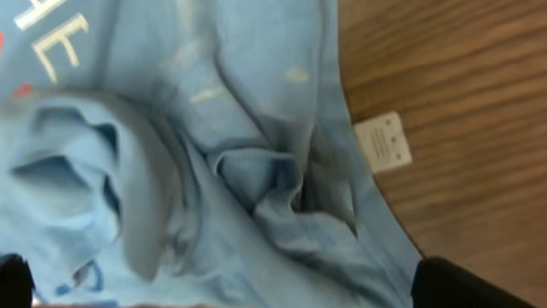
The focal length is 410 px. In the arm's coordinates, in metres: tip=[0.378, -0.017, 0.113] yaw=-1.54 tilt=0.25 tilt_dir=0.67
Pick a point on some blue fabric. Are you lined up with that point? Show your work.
Blue fabric: pixel (172, 185)
Spot straight below the gripper: (254, 159)
Offset right in the image ≈ -0.031 m
Offset up in the image ≈ -0.004 m
Image right, in the arm's axes = (cos(yaw), sin(yaw)) = (cos(-1.54), sin(-1.54)) = (0.031, -1.000)
Image up, in the arm's axes = (-sin(yaw), cos(yaw)) = (1.000, 0.031)
Move = offset right × image right + offset up × image up = -0.031 × (0.031, -1.000) + (-0.004) × (1.000, 0.031) = (-0.005, 0.031) m
New position = tip + move = (0.378, -0.017) + (-0.005, 0.031) = (0.373, 0.014) m
Length of the move = √((-0.005)² + 0.031²) = 0.031 m
Lined up (within 0.02 m)? 0.031 ≥ 0.02, so no
